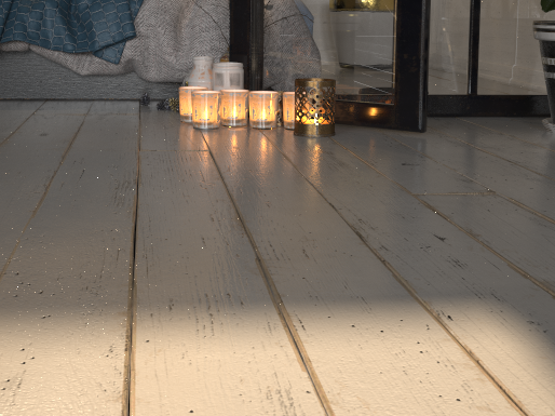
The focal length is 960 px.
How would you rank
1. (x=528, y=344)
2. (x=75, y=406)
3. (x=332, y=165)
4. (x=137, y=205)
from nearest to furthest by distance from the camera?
(x=75, y=406) → (x=528, y=344) → (x=137, y=205) → (x=332, y=165)

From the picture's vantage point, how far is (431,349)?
36.3 inches

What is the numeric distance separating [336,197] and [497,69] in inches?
55.8

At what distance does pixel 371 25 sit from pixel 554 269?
1379 mm

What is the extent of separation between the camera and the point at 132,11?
3.03 meters

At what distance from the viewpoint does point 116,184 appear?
68.0 inches

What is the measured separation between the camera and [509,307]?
3.46 ft

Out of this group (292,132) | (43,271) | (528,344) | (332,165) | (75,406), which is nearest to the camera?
(75,406)

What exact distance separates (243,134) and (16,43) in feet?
3.37

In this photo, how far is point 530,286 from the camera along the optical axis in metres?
1.13

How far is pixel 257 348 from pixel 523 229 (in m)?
0.64

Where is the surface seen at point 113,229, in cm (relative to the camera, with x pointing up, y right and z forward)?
(-3, -24, 138)

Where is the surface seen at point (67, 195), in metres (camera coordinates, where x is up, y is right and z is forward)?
(0.02, -0.36, 1.63)

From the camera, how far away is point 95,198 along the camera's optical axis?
5.25 feet

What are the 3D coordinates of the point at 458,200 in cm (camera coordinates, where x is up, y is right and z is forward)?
(1, 31, 163)

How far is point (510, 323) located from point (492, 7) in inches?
78.9

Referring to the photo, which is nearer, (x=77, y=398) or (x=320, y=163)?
(x=77, y=398)

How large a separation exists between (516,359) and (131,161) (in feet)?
3.97

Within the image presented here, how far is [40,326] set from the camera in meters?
0.97

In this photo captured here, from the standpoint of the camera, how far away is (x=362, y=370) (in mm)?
870

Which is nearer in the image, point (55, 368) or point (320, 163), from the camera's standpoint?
point (55, 368)

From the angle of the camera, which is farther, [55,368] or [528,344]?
[528,344]

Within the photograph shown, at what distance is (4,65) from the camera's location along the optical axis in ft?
10.3
